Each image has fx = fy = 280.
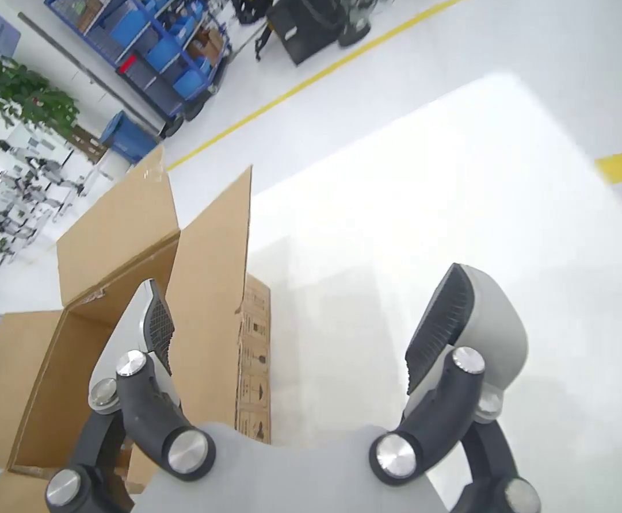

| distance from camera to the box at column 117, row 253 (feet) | 1.2 |
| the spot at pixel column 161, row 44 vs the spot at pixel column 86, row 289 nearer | spot at pixel column 86, row 289 |
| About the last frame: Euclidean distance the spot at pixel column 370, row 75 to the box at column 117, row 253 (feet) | 6.0 |
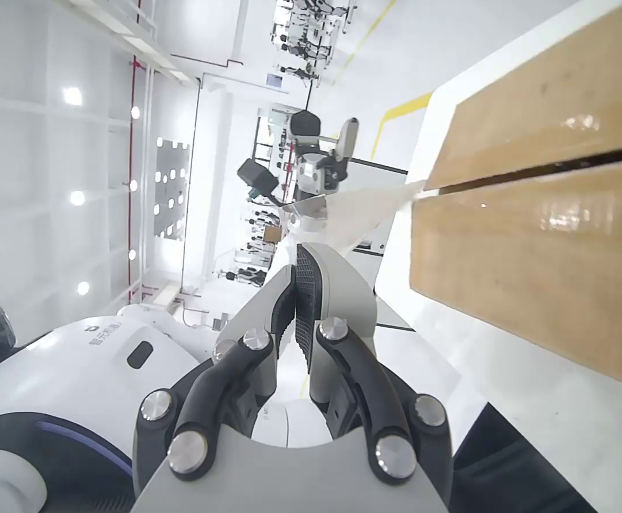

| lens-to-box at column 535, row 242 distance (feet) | 0.7 |
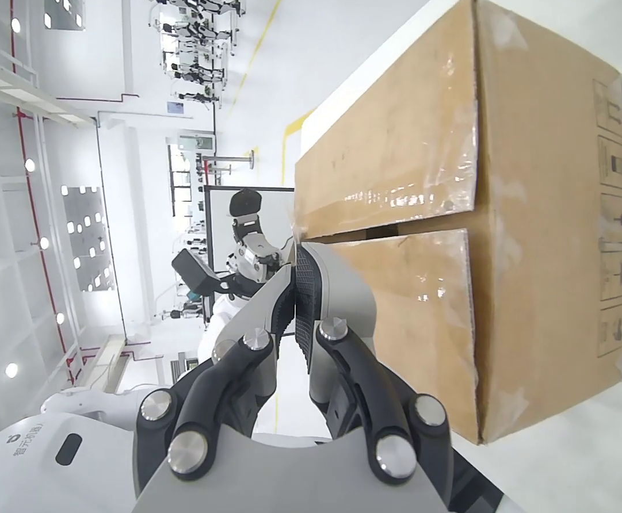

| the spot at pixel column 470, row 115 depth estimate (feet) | 0.5 |
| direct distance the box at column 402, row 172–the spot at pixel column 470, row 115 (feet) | 0.2 |
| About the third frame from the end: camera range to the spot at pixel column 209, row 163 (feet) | 7.9 |
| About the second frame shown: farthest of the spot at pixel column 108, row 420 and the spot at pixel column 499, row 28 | spot at pixel column 499, row 28 |
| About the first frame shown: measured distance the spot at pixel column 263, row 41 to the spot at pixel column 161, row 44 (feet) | 3.7 |
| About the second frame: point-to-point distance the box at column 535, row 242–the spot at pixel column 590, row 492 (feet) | 0.9 |
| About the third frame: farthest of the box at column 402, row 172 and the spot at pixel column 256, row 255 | spot at pixel column 256, row 255 |
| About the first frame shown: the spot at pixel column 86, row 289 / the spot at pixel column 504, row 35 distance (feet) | 6.1 |
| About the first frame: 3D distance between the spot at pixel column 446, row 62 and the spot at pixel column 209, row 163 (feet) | 6.3 |
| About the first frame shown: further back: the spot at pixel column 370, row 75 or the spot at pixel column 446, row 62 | spot at pixel column 370, row 75 |
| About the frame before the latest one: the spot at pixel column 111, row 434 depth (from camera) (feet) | 1.0 |
